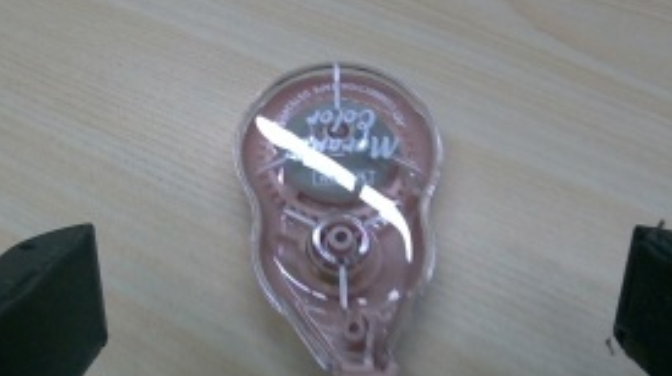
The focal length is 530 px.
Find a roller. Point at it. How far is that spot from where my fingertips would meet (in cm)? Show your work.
Where the fingertips would meet: pixel (353, 235), depth ≈ 11.2 cm
Roller: pixel (340, 216), depth ≈ 12.3 cm
Forward = object depth - fingertip depth = 12.3 - 11.2 = 1.1 cm
Right of the fingertips ≈ -0.2 cm
Down from the fingertips ≈ -0.4 cm
Distance = √(forward² + right² + down²) = √(1.1² + (-0.2)² + (-0.4)²) = 1.2 cm
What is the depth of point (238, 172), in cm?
13.5
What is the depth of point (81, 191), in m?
0.143
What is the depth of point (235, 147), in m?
0.139
